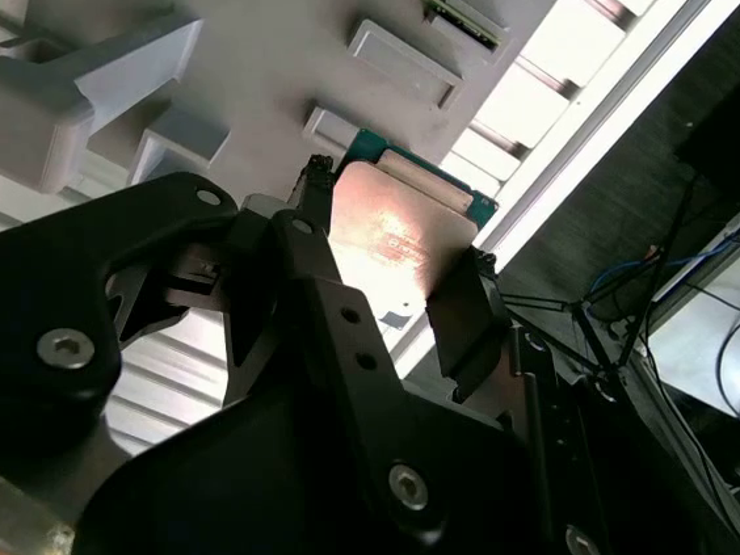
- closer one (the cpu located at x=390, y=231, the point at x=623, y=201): The cpu located at x=390, y=231
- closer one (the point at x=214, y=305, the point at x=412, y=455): The point at x=412, y=455
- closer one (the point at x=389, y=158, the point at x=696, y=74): The point at x=389, y=158
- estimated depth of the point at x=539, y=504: 7.2 cm
